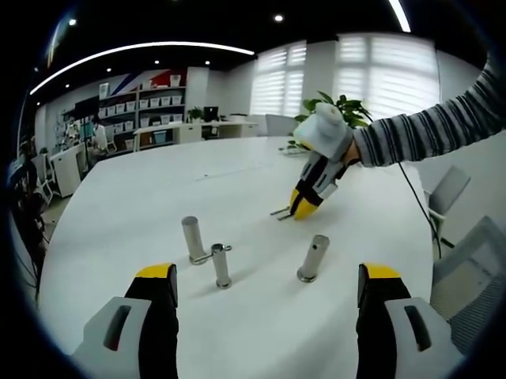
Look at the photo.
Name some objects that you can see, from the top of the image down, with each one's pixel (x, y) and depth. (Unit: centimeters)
- white storage bin: [175, 80], 355.7 cm
- white window blind: [277, 87], 322.1 cm
- white storage bin: [176, 100], 383.6 cm
- white storage bin: [154, 102], 339.5 cm
- white storage bin: [143, 103], 319.9 cm
- white storage bin: [145, 122], 344.3 cm
- white desk: [184, 133], 238.6 cm
- metal cylinder: [190, 224], 17.1 cm
- metal cylinder: [307, 272], 18.0 cm
- metal cylinder: [223, 281], 16.5 cm

